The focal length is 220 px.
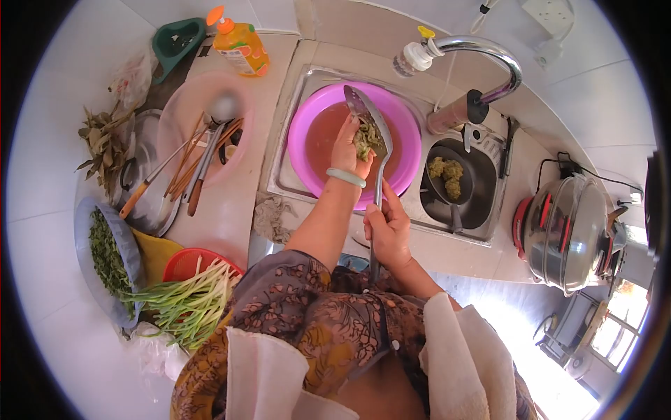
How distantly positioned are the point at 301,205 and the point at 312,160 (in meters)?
0.136

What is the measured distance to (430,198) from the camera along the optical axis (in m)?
0.668

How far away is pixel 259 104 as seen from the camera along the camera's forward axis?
1.617ft

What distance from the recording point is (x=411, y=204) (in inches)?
22.16

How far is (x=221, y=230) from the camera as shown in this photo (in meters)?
0.542

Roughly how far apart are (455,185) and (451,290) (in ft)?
3.361

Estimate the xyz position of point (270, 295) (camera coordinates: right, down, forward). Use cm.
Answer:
(-7.5, 10.6, 23.0)

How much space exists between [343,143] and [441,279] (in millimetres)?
1363

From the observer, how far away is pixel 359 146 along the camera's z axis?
1.271 ft

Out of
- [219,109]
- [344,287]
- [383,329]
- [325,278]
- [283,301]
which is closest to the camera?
[383,329]

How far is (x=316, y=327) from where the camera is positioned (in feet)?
0.663

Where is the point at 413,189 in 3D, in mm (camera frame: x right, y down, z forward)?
(218, -42, 556)

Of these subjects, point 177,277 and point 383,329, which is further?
point 177,277

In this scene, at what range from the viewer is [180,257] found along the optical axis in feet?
1.650

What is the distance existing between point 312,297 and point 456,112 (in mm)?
462

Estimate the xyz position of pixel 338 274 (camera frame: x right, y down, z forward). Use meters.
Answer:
(0.010, 0.136, 0.407)

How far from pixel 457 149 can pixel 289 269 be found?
2.132 feet

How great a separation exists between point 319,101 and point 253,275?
45.5 centimetres

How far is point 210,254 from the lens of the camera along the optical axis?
0.523 metres

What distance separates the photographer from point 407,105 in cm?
53.2

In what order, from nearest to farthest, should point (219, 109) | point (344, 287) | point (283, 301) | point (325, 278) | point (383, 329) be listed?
point (383, 329) → point (283, 301) → point (325, 278) → point (344, 287) → point (219, 109)

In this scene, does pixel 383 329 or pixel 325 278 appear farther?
pixel 325 278

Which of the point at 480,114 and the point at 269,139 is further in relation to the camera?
the point at 269,139
